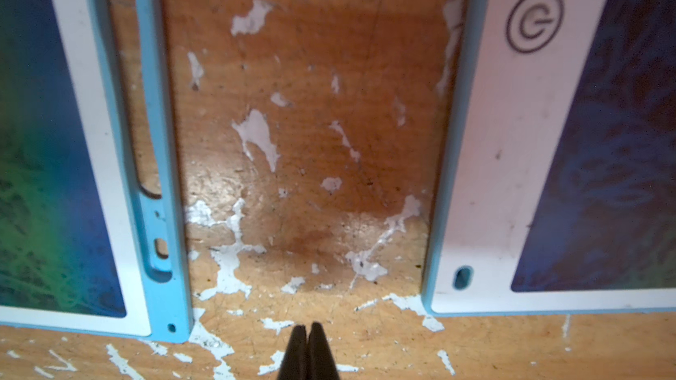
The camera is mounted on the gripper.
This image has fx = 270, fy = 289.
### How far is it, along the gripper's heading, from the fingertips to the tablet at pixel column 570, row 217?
13 millimeters.

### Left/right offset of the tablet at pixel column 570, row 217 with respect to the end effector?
84 millimeters to the right.

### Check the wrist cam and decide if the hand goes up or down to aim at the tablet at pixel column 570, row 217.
Up.

